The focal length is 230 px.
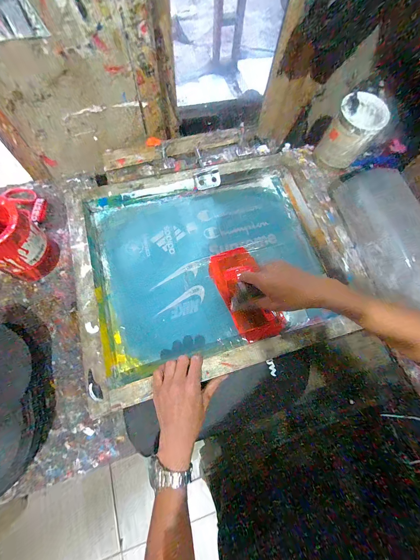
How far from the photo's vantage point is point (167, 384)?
1.238 feet

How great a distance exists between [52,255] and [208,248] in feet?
1.135

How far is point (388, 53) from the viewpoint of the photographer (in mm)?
581

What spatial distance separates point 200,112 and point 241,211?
459 millimetres

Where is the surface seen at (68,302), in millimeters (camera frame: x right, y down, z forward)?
(-296, 48, 490)

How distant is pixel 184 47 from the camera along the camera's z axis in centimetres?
207.4

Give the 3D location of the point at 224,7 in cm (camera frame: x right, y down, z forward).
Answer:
(10.6, -203.6, 174.7)

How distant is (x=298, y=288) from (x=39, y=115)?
27.49 inches

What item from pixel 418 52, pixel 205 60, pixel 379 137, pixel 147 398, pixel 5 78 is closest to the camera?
pixel 147 398

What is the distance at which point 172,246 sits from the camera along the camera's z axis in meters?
0.546

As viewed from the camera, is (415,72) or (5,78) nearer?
(5,78)

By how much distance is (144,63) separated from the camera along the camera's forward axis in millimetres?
506

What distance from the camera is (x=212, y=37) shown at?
75.65 inches

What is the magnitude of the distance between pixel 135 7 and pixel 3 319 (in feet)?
2.093

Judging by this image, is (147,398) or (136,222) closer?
(147,398)

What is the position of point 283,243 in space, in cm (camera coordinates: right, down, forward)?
(17.6, -8.7, 56.3)

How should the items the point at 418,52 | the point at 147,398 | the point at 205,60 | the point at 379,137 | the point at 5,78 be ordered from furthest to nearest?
the point at 205,60 > the point at 379,137 > the point at 418,52 > the point at 5,78 > the point at 147,398

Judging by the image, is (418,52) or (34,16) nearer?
(34,16)

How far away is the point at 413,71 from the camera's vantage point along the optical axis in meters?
0.549

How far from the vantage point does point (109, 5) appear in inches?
16.30

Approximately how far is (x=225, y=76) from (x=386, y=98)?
1.992m

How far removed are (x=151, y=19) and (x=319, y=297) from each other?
65.3 centimetres

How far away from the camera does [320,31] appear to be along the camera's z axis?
59.8 centimetres
